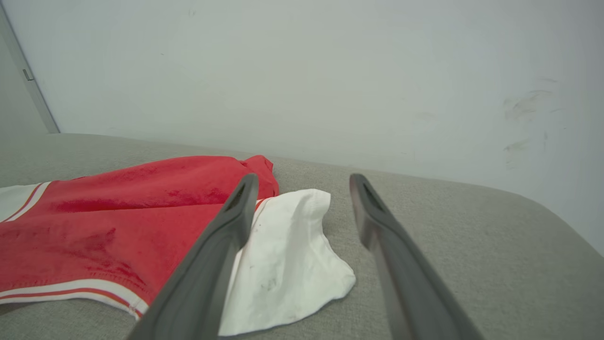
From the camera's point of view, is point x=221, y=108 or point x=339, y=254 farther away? point x=221, y=108
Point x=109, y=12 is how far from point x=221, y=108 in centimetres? 36.6 cm
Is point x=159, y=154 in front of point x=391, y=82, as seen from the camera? yes
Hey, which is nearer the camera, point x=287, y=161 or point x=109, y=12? point x=287, y=161
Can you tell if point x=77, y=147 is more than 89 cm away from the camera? no
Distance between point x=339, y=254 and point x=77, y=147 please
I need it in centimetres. 55.8 cm
